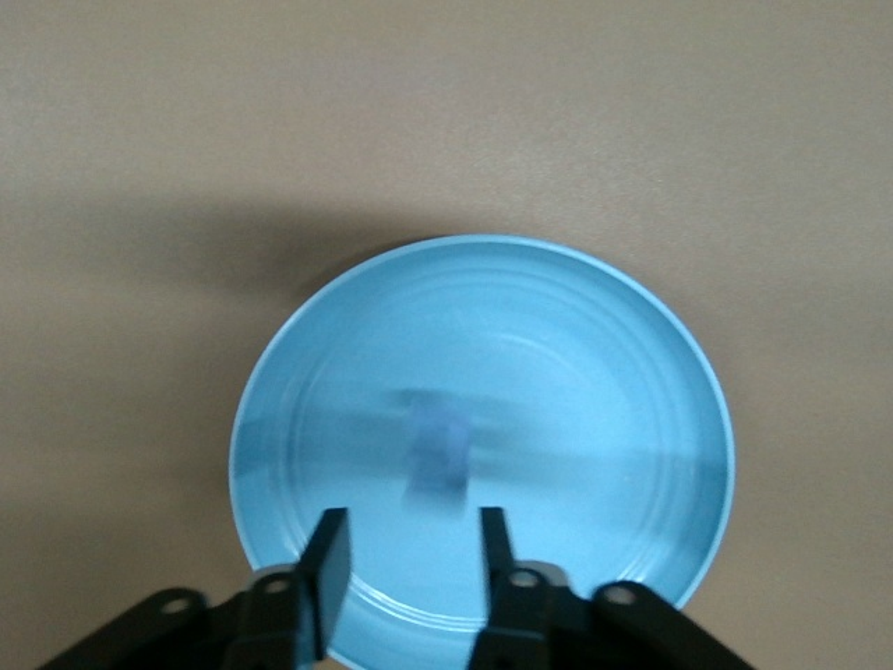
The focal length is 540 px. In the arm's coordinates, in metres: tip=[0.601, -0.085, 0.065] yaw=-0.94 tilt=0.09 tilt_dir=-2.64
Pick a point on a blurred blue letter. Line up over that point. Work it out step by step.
Blurred blue letter: at (437, 448)
Spot straight below the gripper: (423, 448)
Offset right in the image ≈ 0.005 m
Offset up in the image ≈ 0.000 m
Image right, in the arm's axes = (cos(yaw), sin(yaw)) = (cos(-0.94), sin(-0.94)) = (0.590, -0.808)
Image up, in the arm's axes = (-sin(yaw), cos(yaw)) = (0.808, 0.590)
Move = offset right * image right + offset up * image up = 0.005 * (0.590, -0.808) + 0.000 * (0.808, 0.590) = (0.003, -0.004) m
Goal = tip + move = (0.601, -0.085) + (0.003, -0.004) = (0.604, -0.089) m
Length of the move = sqrt(0.003^2 + (-0.004)^2) = 0.005 m
Lined up before moving (within 0.02 m)? 0.005 < 0.02, so yes
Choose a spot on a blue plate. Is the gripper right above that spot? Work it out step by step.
Blue plate: at (585, 420)
Spot straight below the gripper: (423, 448)
Offset right in the image ≈ 0.068 m
Offset up in the image ≈ 0.011 m
Image right, in the arm's axes = (cos(yaw), sin(yaw)) = (cos(-0.94), sin(-0.94)) = (0.590, -0.808)
Image up, in the arm's axes = (-sin(yaw), cos(yaw)) = (0.808, 0.590)
Move = offset right * image right + offset up * image up = 0.068 * (0.590, -0.808) + 0.011 * (0.808, 0.590) = (0.049, -0.048) m
Goal = tip + move = (0.601, -0.085) + (0.049, -0.048) = (0.650, -0.133) m
Length of the move = sqrt(0.049^2 + (-0.048)^2) = 0.069 m
Lined up (within 0.02 m)? 0.069 >= 0.02, so no
